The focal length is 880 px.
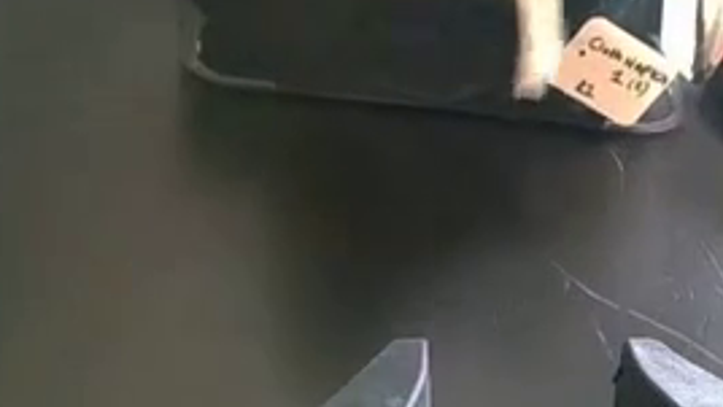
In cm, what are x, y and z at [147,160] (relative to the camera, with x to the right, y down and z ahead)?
(-7.8, -1.6, 33.3)

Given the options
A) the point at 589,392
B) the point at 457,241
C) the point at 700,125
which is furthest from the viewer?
the point at 700,125

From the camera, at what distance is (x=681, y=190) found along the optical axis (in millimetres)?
348

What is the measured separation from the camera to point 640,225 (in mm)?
330

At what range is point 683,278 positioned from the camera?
0.309 metres

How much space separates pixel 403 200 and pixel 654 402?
0.801 feet

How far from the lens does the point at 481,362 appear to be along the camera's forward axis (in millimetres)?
273

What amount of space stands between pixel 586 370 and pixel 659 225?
0.085m

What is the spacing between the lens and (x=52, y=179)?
1.048 ft

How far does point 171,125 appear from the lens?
349 millimetres

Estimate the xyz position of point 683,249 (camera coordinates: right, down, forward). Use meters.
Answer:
(0.123, 0.017, 0.321)

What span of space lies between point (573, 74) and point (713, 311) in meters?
0.108

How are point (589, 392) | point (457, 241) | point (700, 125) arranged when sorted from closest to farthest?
point (589, 392) < point (457, 241) < point (700, 125)

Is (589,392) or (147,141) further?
(147,141)

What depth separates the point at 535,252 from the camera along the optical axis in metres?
0.313

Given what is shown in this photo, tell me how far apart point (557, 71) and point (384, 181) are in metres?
0.081

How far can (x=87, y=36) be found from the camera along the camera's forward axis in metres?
0.390

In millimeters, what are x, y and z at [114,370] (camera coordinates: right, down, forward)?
(-71, 49, 262)

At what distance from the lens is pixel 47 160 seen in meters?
0.328

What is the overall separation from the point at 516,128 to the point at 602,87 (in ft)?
0.133

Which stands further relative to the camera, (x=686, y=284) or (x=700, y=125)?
(x=700, y=125)

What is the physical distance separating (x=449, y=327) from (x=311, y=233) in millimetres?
61
